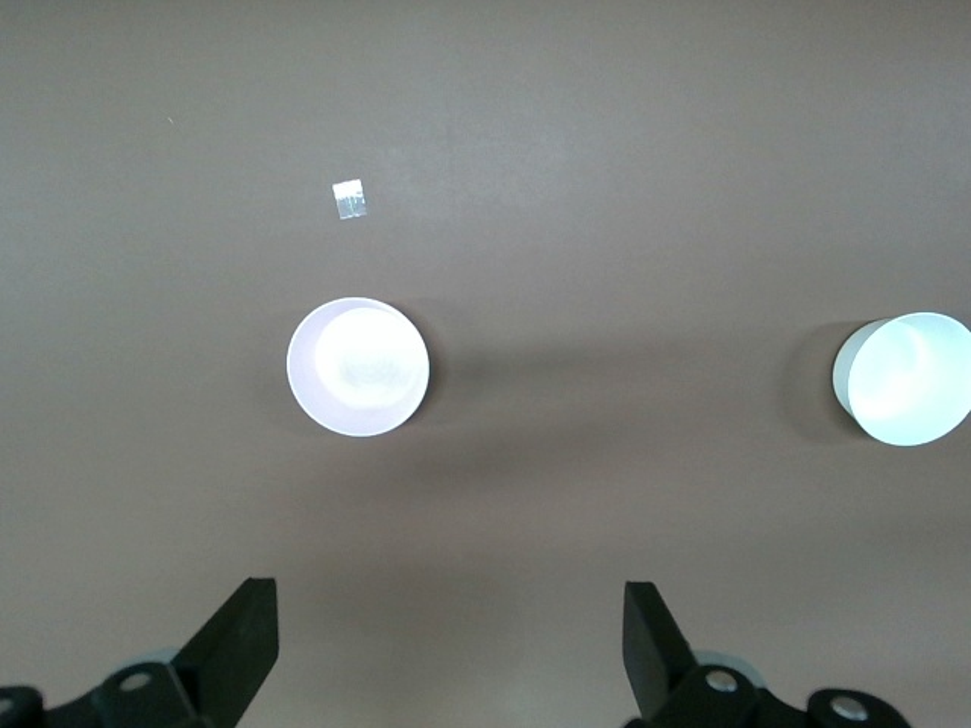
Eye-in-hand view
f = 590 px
[request] In this image, is the white bowl near (358, 355) less than 70 cm from the tips of the fingers? Return a boolean.
[reply] True
